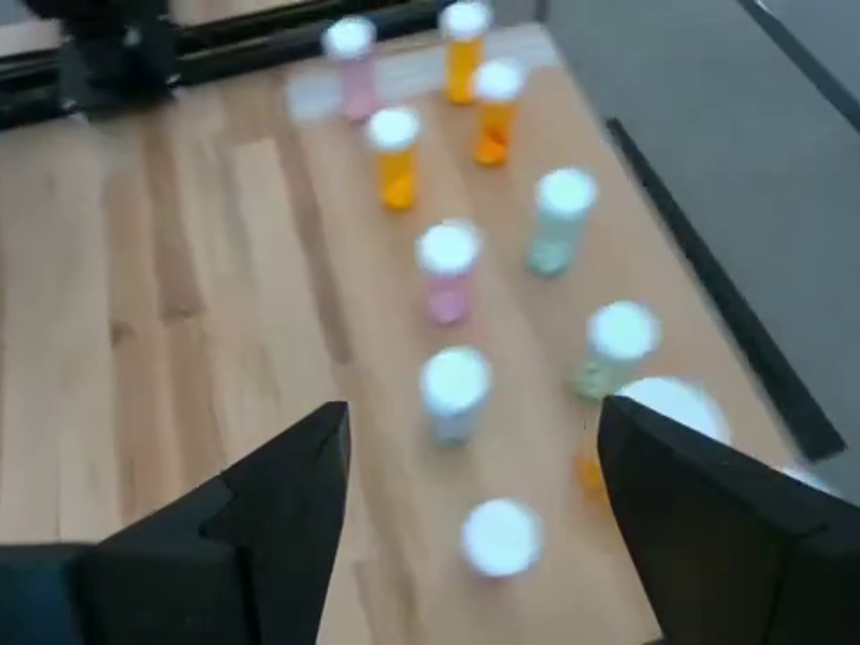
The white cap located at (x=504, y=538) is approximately 2.9 centimetres in width.
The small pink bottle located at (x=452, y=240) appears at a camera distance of 27.7 centimetres.
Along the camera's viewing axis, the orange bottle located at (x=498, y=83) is 32.7 centimetres out.
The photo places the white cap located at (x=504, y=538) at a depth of 21.5 centimetres.
